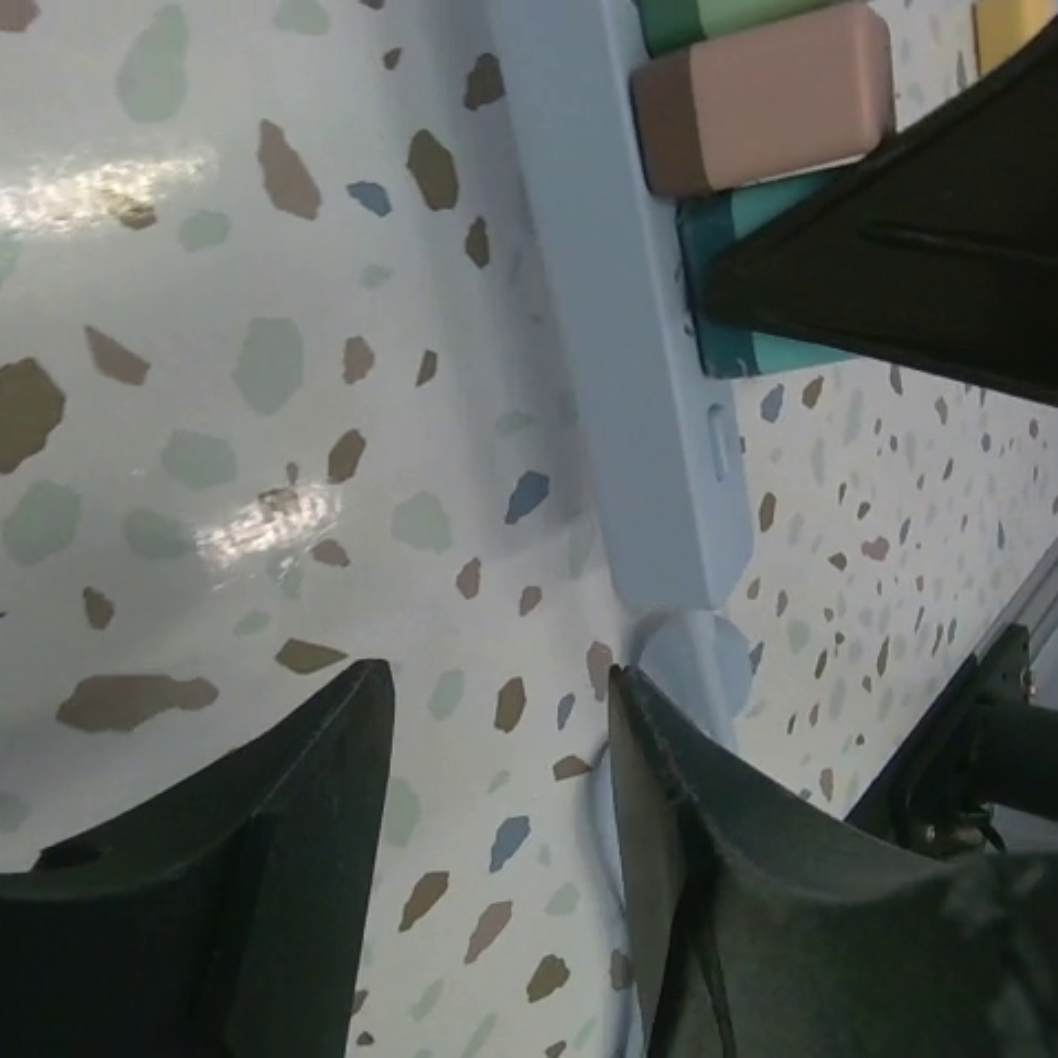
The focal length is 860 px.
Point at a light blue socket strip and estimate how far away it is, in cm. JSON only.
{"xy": [660, 419], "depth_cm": 19.4}
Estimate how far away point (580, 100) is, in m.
0.17
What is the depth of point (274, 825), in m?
0.08
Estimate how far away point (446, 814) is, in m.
0.24
